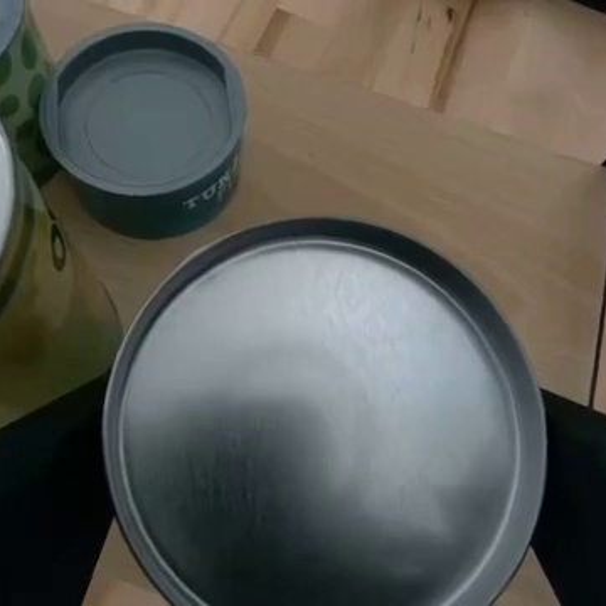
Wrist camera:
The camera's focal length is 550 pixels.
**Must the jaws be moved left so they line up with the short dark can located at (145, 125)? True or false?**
True.

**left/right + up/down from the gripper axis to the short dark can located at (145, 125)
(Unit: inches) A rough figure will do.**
2 in left, then 2 in up.

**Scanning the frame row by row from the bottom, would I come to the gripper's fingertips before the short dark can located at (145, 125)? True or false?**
True.

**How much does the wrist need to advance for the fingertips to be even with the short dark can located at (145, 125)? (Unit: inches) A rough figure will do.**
Around 4 in.

